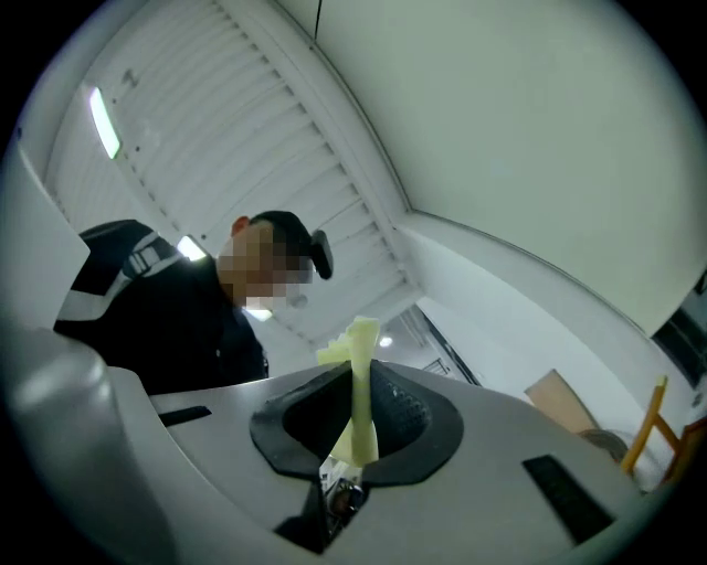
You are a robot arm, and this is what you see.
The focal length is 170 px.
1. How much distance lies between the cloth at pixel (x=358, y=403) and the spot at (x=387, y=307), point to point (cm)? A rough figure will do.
They're about 229 centimetres apart.
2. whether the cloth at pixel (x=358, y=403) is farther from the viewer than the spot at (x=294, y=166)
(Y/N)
N
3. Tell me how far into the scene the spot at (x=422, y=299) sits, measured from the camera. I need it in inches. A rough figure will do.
Its depth is about 90 inches.
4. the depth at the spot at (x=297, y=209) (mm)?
The depth is 1561 millimetres.
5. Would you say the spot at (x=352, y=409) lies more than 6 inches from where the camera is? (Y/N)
N
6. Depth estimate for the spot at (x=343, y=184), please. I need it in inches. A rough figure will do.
I'd estimate 61 inches.
